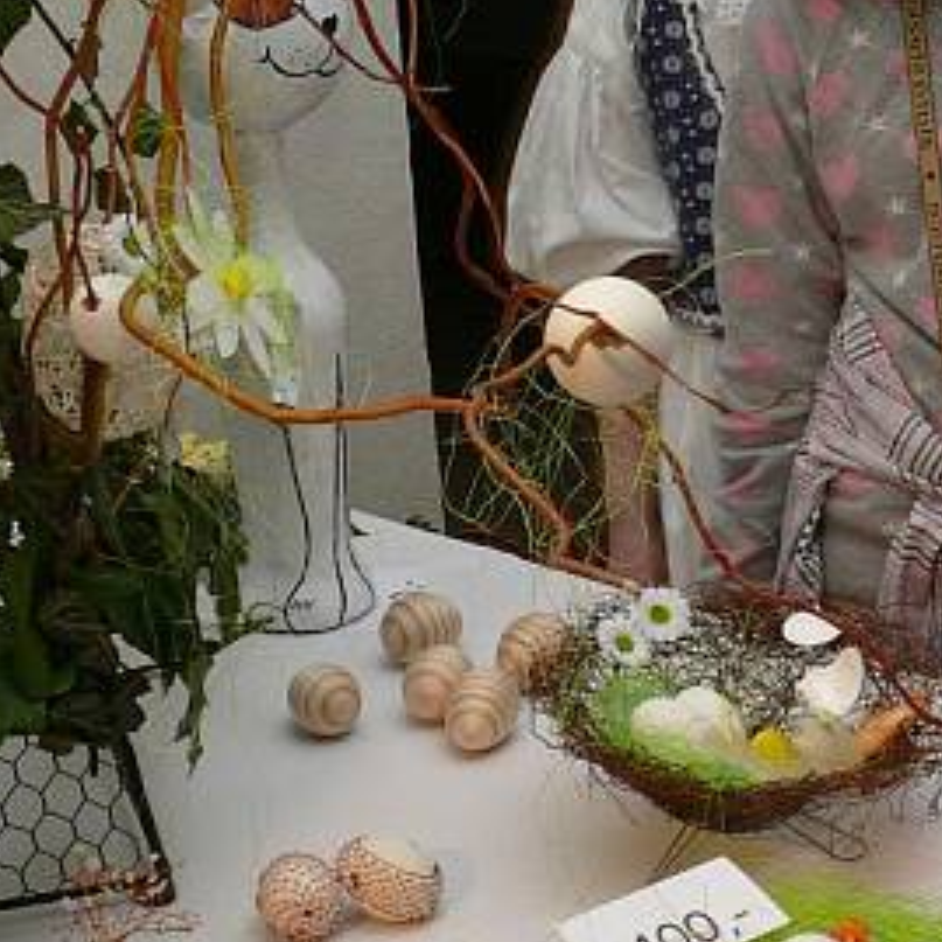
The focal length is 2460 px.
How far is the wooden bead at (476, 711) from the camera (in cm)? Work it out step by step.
Edge pixels: (480, 667), (480, 756)
Real size ~ 5.3 cm
Apparent size = 756 - 667 = 89 px
Distance from the camera = focal length * real size / apparent size = 2460 * 5.3 / 89 = 146.5 cm
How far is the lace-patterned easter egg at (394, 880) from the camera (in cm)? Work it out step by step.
Edge pixels: (339, 877), (442, 877)
Real size ~ 5.4 cm
Apparent size = 442 - 339 = 103 px
Distance from the camera = focal length * real size / apparent size = 2460 * 5.4 / 103 = 129.0 cm
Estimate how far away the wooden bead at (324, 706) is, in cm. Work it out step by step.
Edge pixels: (286, 701), (363, 701)
Real size ~ 4.6 cm
Apparent size = 363 - 286 = 77 px
Distance from the camera = focal length * real size / apparent size = 2460 * 4.6 / 77 = 147.0 cm
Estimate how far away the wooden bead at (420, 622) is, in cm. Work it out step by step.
Edge pixels: (378, 626), (463, 626)
Real size ~ 5.4 cm
Apparent size = 463 - 378 = 85 px
Distance from the camera = focal length * real size / apparent size = 2460 * 5.4 / 85 = 156.3 cm
